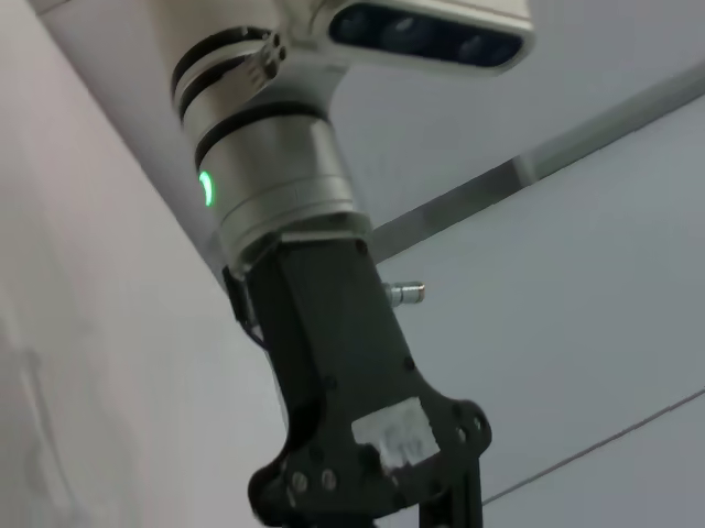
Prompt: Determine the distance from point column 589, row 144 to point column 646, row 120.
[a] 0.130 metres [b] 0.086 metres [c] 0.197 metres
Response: [b] 0.086 metres

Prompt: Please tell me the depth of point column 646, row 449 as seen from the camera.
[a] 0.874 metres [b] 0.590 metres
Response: [b] 0.590 metres

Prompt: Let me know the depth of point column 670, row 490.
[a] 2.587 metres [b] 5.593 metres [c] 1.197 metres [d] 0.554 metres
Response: [d] 0.554 metres

